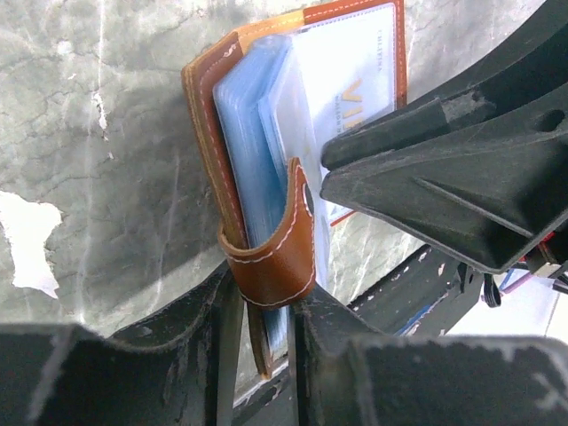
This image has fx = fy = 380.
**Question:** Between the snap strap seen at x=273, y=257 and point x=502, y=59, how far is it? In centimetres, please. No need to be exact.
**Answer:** 12 centimetres or so.

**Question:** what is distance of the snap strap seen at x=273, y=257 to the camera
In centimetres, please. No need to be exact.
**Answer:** Around 10 centimetres.

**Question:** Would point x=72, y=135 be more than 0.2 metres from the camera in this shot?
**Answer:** No

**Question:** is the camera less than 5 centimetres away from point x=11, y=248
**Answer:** No

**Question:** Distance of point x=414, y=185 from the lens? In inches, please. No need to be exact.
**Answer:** I'd estimate 6 inches.

